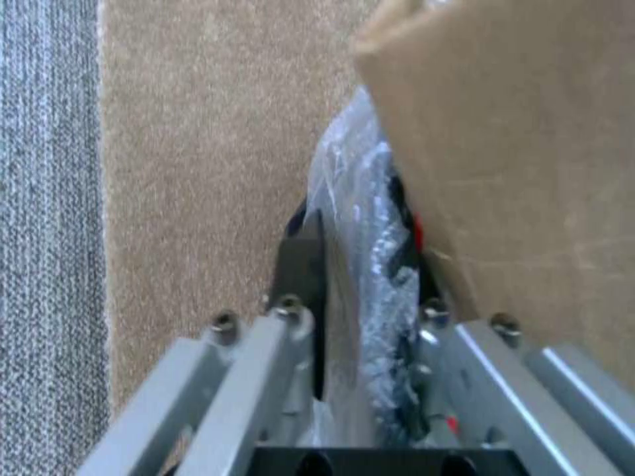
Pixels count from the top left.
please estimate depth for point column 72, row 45 12.2 inches
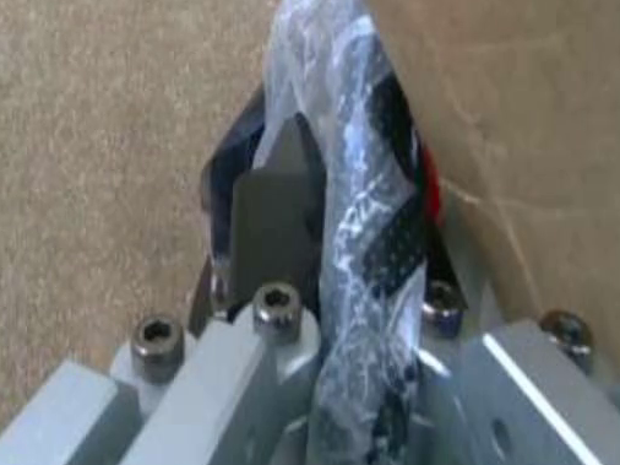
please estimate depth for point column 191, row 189 16.9 inches
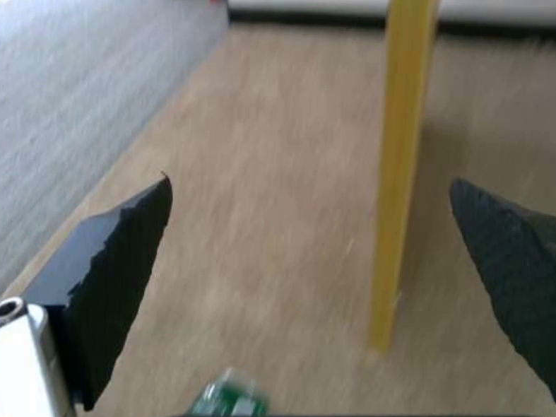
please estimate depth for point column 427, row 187 22.1 inches
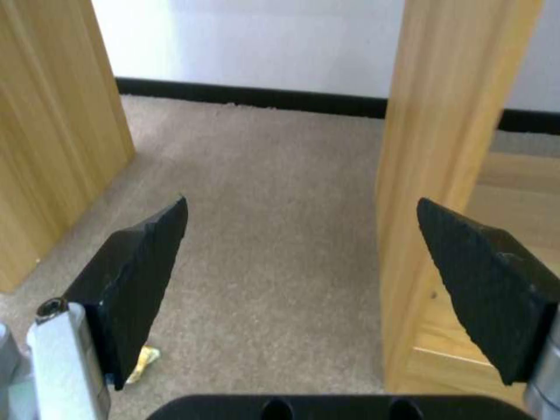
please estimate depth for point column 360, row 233 23.2 inches
